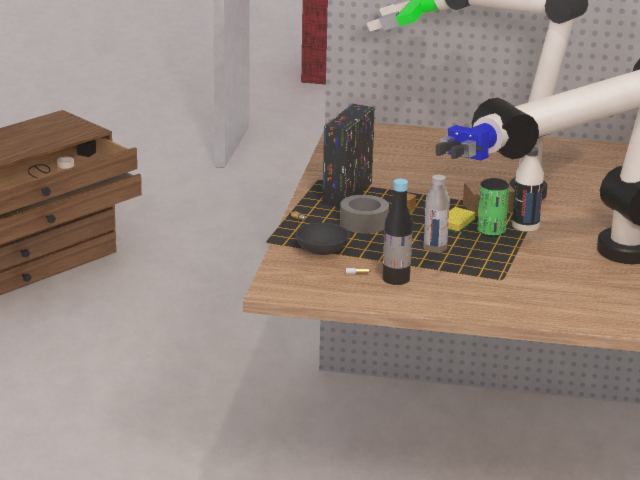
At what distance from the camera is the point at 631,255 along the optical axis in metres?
3.538

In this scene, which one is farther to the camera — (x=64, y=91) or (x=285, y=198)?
(x=64, y=91)

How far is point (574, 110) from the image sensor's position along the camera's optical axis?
3.409 metres

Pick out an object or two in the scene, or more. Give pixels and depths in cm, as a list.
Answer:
- can [493,207]: 363.4 cm
- sponge [460,219]: 369.0 cm

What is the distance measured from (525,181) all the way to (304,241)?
53.8cm

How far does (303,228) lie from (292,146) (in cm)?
267.9

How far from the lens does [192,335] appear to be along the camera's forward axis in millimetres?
4850

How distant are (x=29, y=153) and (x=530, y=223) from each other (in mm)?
1928

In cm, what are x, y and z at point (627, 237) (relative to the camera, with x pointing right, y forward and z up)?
(68.8, 355.2, 0.6)

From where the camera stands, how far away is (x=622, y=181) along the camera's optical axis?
3520mm

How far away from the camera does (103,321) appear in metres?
4.919

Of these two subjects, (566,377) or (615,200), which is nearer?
(615,200)

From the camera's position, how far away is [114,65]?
23.263 feet

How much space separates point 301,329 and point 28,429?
3.132ft

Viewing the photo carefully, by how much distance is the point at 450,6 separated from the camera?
3864 millimetres

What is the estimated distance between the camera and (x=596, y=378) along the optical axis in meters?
4.528

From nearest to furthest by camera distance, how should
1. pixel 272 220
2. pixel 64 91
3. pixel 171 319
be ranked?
1. pixel 171 319
2. pixel 272 220
3. pixel 64 91

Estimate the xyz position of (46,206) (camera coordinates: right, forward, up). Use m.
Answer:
(-0.839, 4.868, 0.103)
